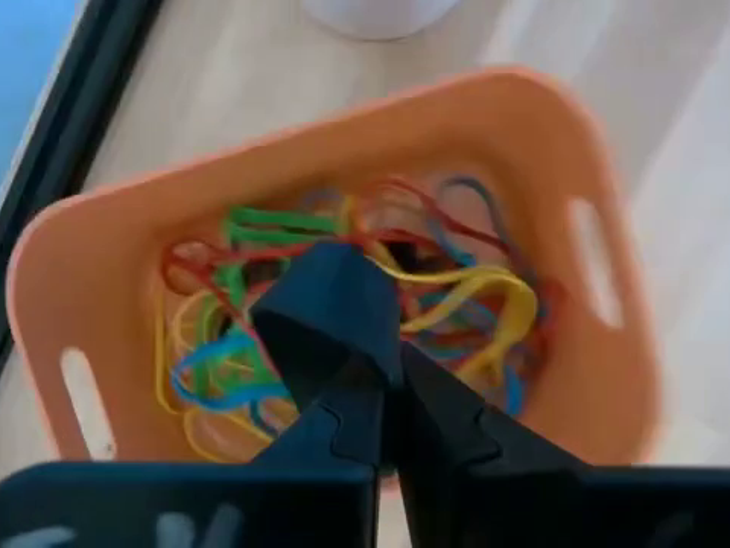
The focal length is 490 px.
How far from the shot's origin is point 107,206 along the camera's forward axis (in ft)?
0.542

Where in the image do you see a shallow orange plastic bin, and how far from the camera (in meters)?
(580, 379), 0.204 meters

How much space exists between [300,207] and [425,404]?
6.25 inches

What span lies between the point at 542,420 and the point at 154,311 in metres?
0.182

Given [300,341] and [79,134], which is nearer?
[300,341]

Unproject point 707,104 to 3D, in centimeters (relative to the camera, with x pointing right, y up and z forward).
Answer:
(15.6, 7.7, 23.0)

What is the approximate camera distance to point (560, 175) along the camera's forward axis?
176 millimetres

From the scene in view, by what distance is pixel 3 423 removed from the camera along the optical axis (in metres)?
0.244

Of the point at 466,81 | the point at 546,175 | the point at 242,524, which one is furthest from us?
the point at 546,175

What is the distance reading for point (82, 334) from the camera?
183mm

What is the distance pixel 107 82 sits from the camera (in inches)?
8.70

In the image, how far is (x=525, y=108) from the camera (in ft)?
0.544

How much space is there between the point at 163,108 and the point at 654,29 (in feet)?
0.757

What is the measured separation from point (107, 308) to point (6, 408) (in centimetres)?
10.6

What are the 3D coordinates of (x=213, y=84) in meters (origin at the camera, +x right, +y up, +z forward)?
(-0.073, 0.091, 0.232)

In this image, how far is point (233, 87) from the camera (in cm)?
23.2

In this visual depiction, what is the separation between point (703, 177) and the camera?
0.760ft

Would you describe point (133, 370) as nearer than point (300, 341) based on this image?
No
